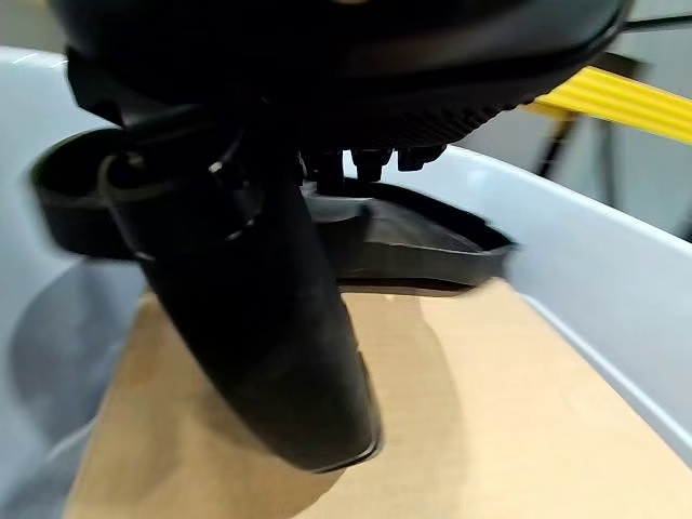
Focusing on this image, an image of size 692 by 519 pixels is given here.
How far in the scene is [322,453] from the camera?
0.249ft

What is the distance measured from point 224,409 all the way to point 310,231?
0.076 metres

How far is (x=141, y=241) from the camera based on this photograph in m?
0.050

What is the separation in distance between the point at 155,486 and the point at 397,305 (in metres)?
0.112

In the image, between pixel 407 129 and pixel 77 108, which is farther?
pixel 77 108

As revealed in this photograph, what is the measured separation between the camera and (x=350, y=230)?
151 millimetres

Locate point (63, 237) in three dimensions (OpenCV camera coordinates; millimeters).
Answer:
(-67, -8, 78)

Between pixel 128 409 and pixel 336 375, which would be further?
pixel 128 409

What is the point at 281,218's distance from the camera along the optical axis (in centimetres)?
5.5

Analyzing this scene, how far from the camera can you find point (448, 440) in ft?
0.361

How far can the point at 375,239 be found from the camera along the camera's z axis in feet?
0.527

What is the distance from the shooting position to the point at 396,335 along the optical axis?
0.466 feet

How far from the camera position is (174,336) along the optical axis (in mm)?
131

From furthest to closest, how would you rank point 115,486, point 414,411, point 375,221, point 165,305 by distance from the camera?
point 375,221 > point 414,411 > point 115,486 > point 165,305

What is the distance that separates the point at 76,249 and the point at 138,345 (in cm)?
5.9

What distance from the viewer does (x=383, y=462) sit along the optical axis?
0.099m

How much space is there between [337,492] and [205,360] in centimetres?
5.5

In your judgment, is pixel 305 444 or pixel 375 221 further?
pixel 375 221

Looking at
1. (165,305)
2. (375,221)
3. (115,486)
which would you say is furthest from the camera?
(375,221)

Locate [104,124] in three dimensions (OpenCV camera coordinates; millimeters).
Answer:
(-172, -104, 234)

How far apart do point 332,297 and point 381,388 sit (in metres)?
0.070

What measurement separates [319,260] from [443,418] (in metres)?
0.085

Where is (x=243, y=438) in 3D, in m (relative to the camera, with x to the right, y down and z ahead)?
(-0.030, 0.050, 0.097)
